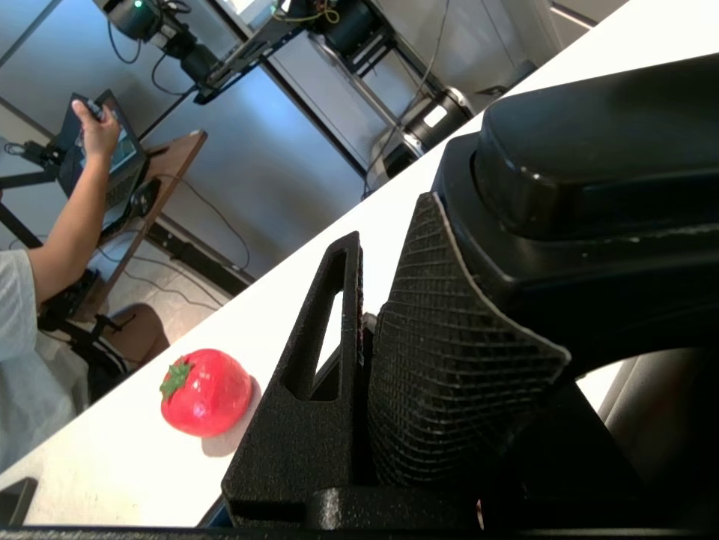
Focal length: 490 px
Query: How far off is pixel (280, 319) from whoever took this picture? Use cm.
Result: Roughly 48.4cm.
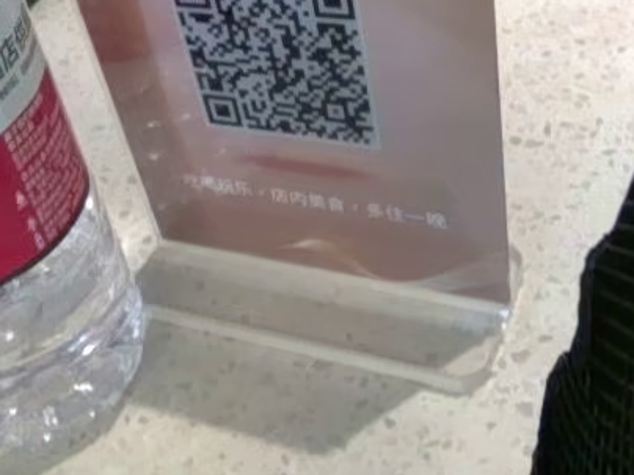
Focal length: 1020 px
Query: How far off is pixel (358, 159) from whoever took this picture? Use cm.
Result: Roughly 24.8cm.
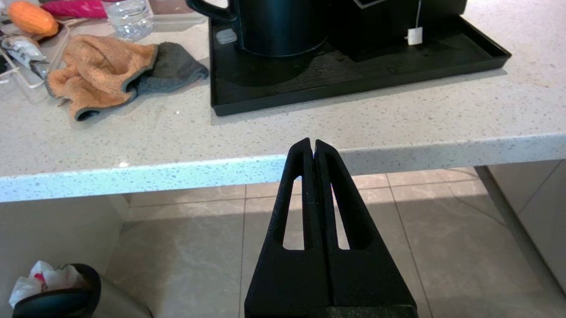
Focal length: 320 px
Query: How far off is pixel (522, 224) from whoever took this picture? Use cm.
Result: Roughly 107.4cm.
